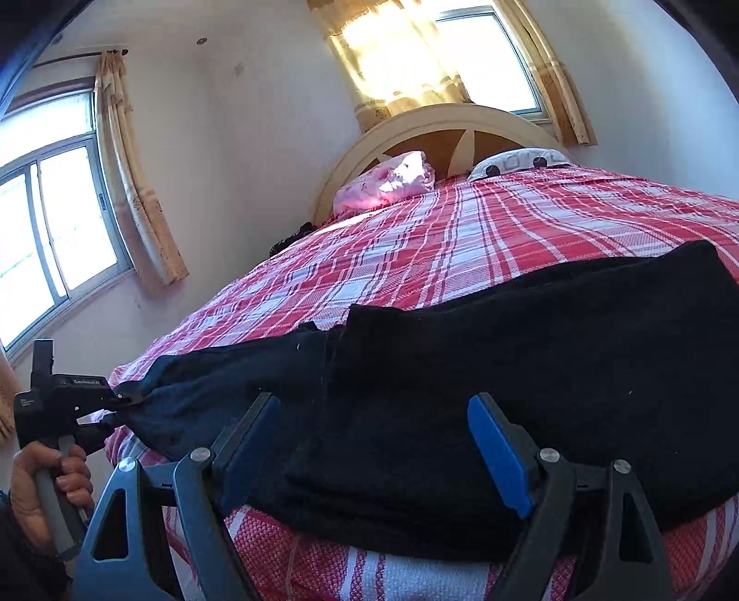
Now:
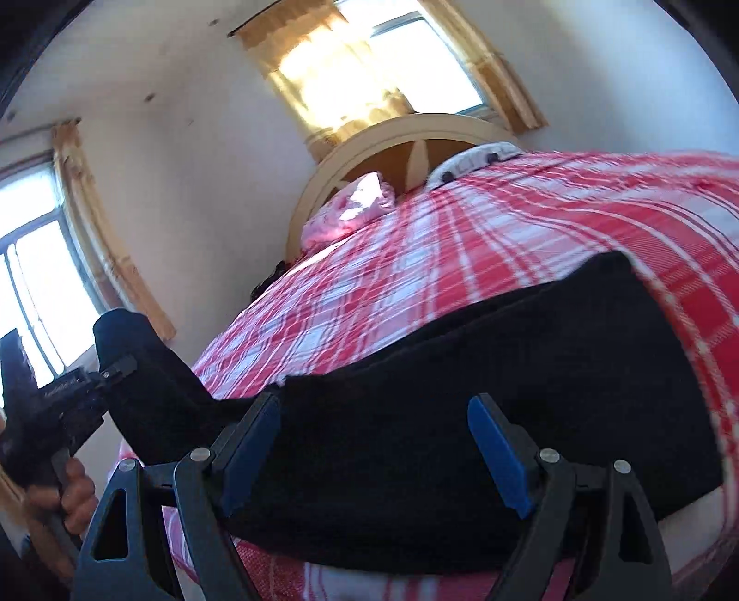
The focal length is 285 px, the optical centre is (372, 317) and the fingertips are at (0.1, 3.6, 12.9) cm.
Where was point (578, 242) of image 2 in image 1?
[655, 238]
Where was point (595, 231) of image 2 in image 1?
[668, 233]
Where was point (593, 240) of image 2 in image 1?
[668, 239]
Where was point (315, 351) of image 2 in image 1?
[357, 300]
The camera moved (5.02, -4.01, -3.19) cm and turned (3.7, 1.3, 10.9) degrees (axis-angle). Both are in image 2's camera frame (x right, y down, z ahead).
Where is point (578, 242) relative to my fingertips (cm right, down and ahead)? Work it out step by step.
Same point in image 1: (655, 238)
Lens distortion: too large to triangulate
Depth by eye ≈ 18.9 cm
Right of the camera ≈ 17.5 cm
Down from the camera ≈ -6.4 cm
Offset = (right, down, depth) − fingertips = (17.5, -6.4, 18.9) − (0.1, 3.6, 12.9) = (17.4, -10.0, 6.0) cm
Between the fingers? no
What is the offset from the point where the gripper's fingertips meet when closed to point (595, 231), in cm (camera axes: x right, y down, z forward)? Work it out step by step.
Same point in image 1: (668, 233)
Lens distortion: too large to triangulate
Depth by eye ≈ 18.4 cm
Right of the camera ≈ 19.6 cm
Down from the camera ≈ -7.6 cm
Offset = (right, down, depth) − fingertips = (19.6, -7.6, 18.4) − (0.1, 3.6, 12.9) = (19.5, -11.2, 5.5) cm
Between the fingers? no
